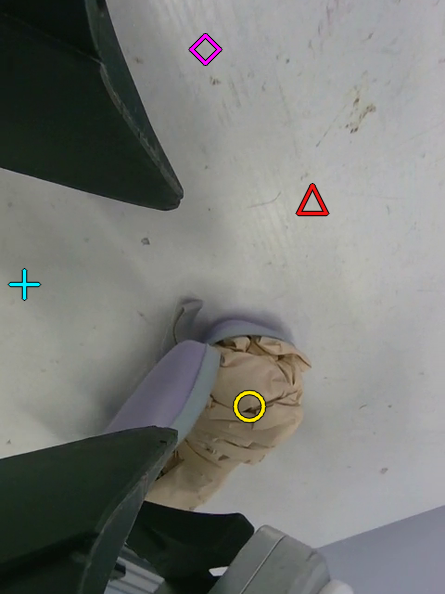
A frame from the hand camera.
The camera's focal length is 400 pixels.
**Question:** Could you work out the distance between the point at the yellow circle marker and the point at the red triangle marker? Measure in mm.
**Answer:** Roughly 124 millimeters.

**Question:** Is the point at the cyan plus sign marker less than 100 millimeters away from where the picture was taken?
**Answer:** No.

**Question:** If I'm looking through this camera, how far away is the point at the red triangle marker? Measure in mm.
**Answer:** Roughly 230 millimeters.

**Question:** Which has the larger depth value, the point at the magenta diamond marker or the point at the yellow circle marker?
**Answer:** The point at the yellow circle marker.

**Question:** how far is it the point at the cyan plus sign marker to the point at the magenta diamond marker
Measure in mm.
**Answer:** Roughly 153 millimeters.

